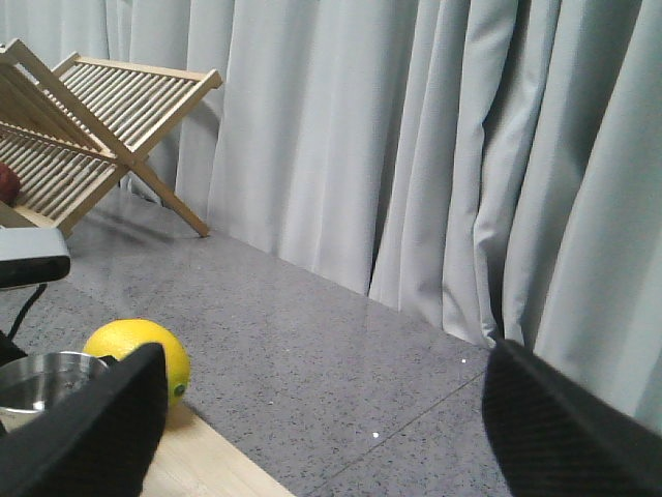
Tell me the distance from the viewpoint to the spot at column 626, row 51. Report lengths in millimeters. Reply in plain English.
It's about 489 millimeters away.
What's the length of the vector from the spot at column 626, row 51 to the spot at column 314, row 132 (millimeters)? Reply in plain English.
I get 412 millimeters.
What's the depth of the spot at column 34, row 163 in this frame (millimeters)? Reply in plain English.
809 millimeters from the camera.
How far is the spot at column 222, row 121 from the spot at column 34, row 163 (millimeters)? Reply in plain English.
I'd say 301 millimeters.
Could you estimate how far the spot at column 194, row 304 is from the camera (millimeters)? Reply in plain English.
The depth is 609 millimeters.
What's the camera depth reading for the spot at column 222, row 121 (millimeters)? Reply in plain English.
The camera is 846 millimeters from the spot at column 222, row 121.
